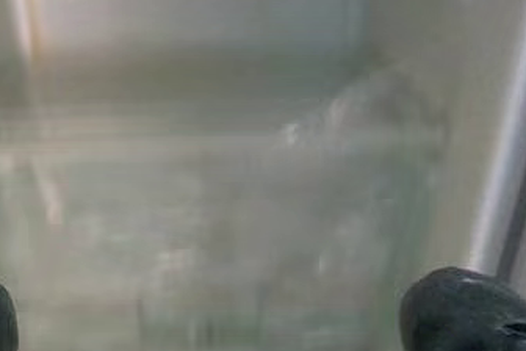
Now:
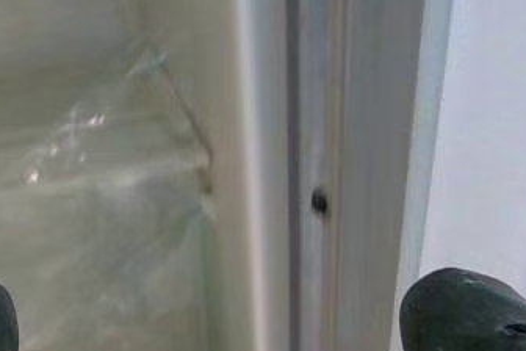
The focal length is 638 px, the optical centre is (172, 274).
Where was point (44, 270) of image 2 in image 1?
[289, 207]
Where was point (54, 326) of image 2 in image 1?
[281, 254]
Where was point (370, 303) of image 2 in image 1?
out of view
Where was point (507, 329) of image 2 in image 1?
on the gripper
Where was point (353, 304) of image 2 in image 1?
out of view
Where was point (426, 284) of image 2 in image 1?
on the gripper
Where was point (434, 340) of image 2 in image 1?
on the gripper
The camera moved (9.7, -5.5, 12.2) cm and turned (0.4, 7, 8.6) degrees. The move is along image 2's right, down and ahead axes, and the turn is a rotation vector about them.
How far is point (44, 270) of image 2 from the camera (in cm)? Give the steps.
Same point in image 1: (289, 207)
Lens distortion: small
With the camera's turn undone = (289, 207) rotated by (-0.4, -7, -8.6) degrees = (199, 202)
Shift in x = 199 - 44 = 155 px
Pixels from centre = 199 - 172 = 27 px
Depth = (focal length · move right - pixels from centre · move ahead) / shift = (638 · 9.7 - 27 · 12.2) / 155 = (6188.6 - 329.4) / 155 = 5859.2 / 155 = 37.8 cm
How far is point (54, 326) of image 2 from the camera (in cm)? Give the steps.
Same point in image 1: (281, 254)
Lens distortion: small
With the camera's turn undone = (281, 254) rotated by (-0.4, -7, -8.6) degrees = (198, 249)
Shift in x = 198 - 54 = 144 px
Pixels from centre = 198 - 172 = 26 px
Depth = (focal length · move right - pixels from centre · move ahead) / shift = (638 · 9.7 - 26 · 12.2) / 144 = (6188.6 - 317.2) / 144 = 5871.4 / 144 = 40.8 cm
